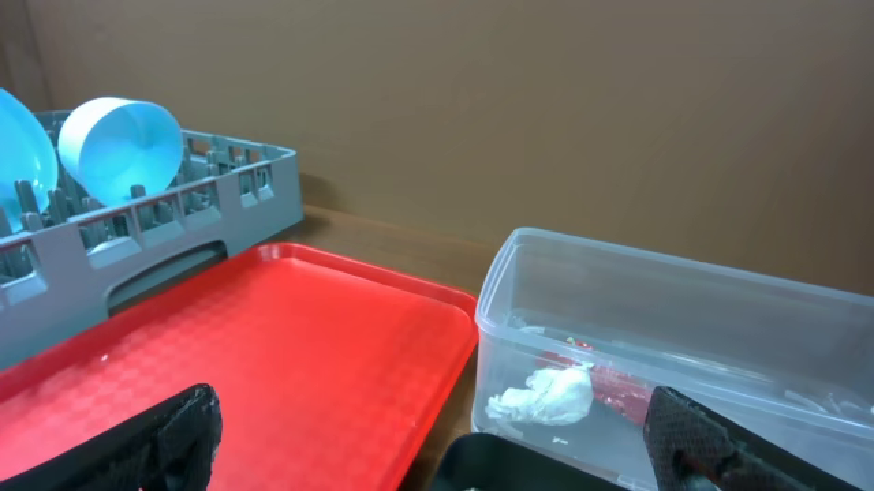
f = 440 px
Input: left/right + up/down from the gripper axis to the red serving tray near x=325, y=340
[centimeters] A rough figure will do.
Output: You'd move 10 cm to the left and 18 cm down.
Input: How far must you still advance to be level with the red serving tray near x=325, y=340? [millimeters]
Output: 257 mm along the approach axis.
